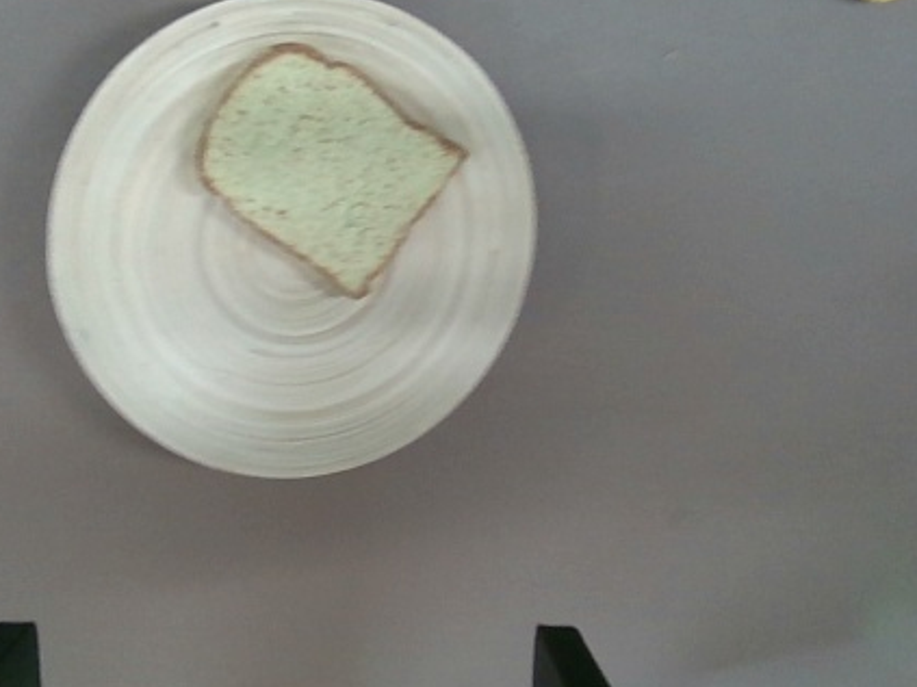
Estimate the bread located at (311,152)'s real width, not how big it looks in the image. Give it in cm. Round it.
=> ~14 centimetres.
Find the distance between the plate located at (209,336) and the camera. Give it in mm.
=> ~540 millimetres.
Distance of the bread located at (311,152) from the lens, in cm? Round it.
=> ~50 centimetres.
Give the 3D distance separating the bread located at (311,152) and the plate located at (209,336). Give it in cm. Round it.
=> ~13 centimetres.
